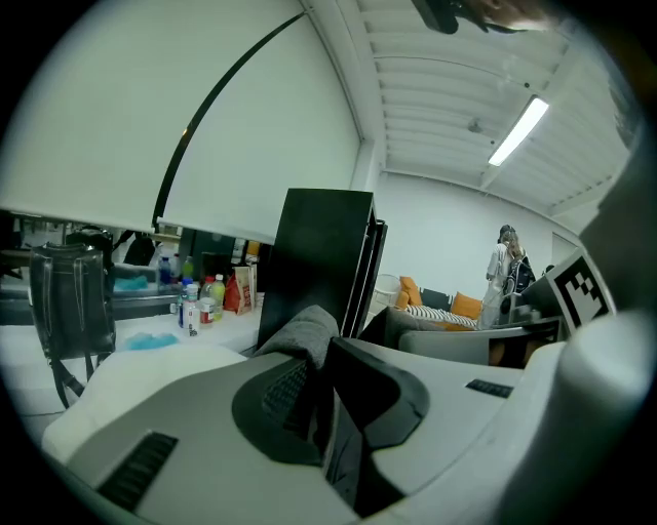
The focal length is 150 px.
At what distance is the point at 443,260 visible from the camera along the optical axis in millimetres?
2315

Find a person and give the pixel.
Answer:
(505, 269)

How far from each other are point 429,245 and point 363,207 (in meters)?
2.511

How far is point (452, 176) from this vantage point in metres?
2.158

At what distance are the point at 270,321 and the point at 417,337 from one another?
60.8 cm

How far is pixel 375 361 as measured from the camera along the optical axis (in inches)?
2.71

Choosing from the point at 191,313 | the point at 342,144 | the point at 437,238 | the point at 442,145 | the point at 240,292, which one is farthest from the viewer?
the point at 437,238

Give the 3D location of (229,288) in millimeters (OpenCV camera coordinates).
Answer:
(-502, 128, 705)

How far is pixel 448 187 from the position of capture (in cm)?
227.6

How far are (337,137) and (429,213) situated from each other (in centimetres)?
207.2

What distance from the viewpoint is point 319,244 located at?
0.537 meters

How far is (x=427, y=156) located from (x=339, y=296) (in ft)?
9.803

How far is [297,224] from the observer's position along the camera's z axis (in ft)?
1.871

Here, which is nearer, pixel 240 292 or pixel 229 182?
pixel 229 182

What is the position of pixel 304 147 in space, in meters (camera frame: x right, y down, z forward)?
(-0.167, -0.811, 0.924)

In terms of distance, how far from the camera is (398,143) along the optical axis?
2015 millimetres

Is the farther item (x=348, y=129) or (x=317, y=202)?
(x=348, y=129)

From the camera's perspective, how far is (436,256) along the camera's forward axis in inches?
92.79
